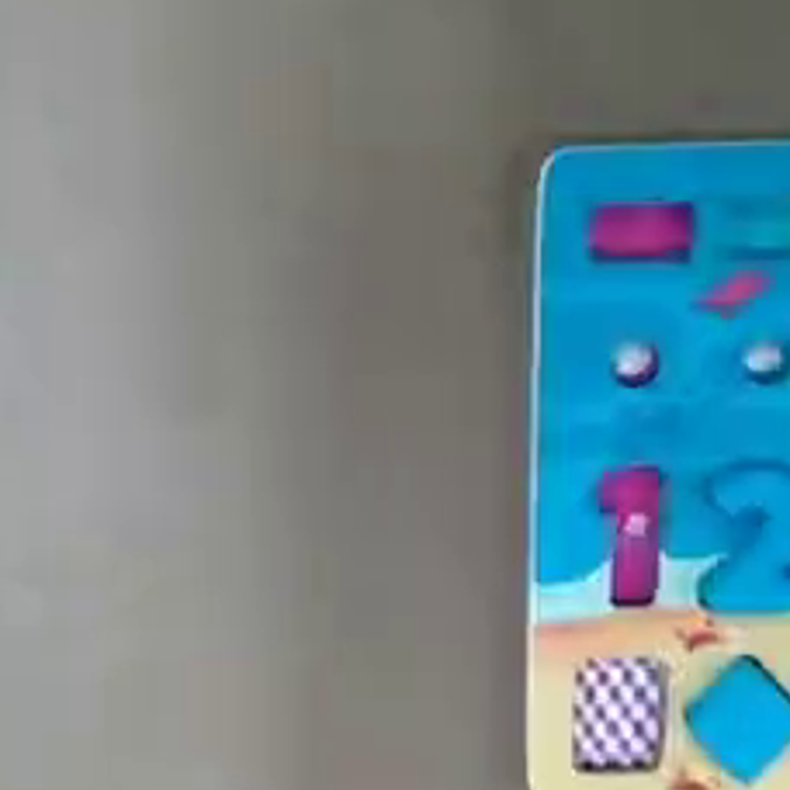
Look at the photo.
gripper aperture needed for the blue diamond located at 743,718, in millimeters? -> around 26 millimeters
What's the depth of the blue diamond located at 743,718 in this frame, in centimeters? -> around 35.8 centimeters
